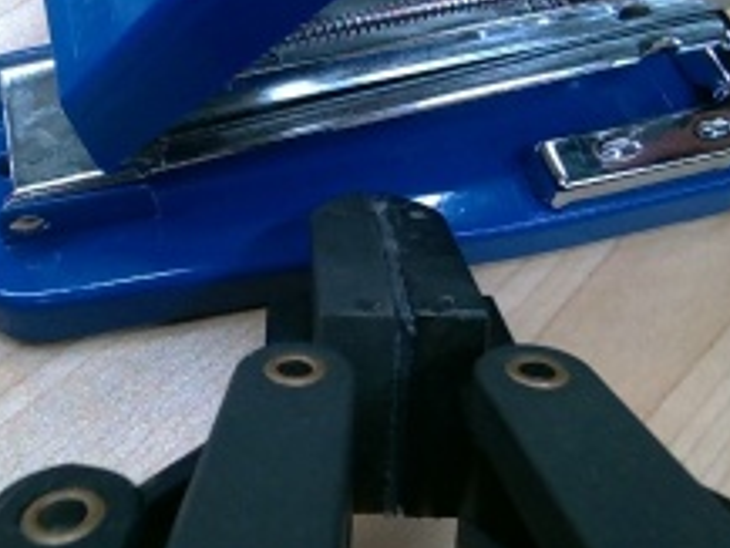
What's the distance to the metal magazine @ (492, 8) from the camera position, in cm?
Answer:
~11.1cm
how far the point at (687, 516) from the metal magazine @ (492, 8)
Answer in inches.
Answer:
~3.4in
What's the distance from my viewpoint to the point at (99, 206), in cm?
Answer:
~9.8cm
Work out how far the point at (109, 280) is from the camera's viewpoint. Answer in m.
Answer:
~0.099m
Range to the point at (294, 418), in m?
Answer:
~0.049m
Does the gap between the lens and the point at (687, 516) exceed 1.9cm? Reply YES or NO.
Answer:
YES
